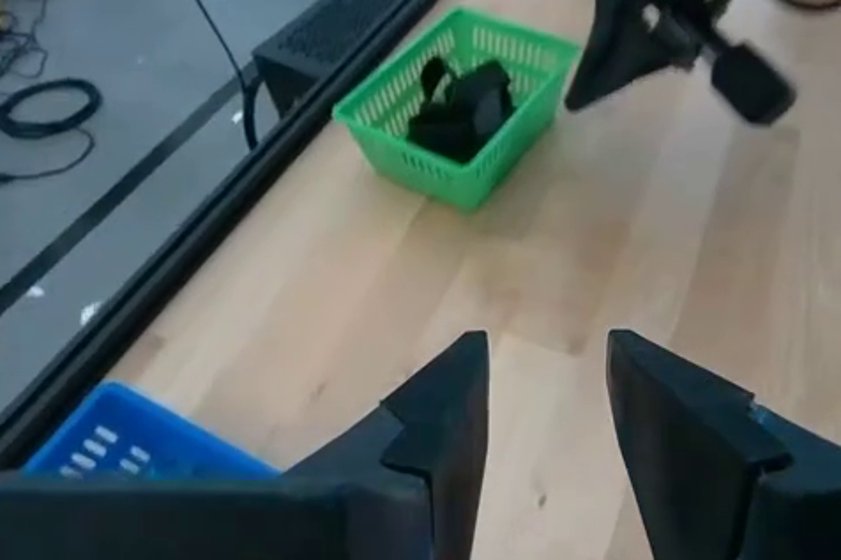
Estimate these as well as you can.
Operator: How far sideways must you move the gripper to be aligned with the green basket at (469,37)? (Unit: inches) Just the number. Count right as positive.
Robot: -1.3
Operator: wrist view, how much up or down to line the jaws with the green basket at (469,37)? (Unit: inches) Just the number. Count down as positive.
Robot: -2.8
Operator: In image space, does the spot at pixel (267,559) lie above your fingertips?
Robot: no
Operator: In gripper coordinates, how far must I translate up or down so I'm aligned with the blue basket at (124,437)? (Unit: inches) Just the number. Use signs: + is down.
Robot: 4.7
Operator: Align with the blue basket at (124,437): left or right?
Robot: left
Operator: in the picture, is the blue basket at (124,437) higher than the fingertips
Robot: no
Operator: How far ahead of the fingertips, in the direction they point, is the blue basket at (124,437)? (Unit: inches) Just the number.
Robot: 5.4
